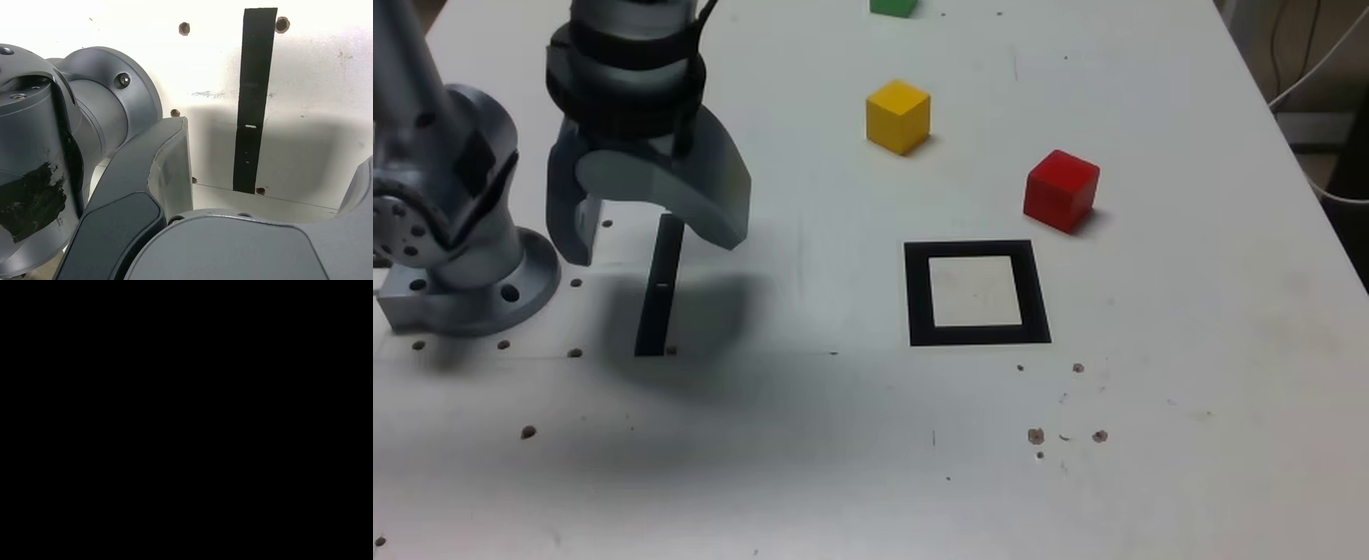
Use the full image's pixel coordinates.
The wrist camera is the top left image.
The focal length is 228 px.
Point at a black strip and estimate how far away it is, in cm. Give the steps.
Position in the image: (254, 99)
Opposite edges: (238, 97), (265, 101)
Apparent size = √((265 - 238)² + (101 - 97)²) = 27 px
Real size ≈ 2.0 cm
Distance from the camera = focal length × real size / apparent size = 228 × 2.0 / 27 = 16.9 cm
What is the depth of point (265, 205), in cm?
21.1
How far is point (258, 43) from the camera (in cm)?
14.9
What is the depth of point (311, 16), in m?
0.134
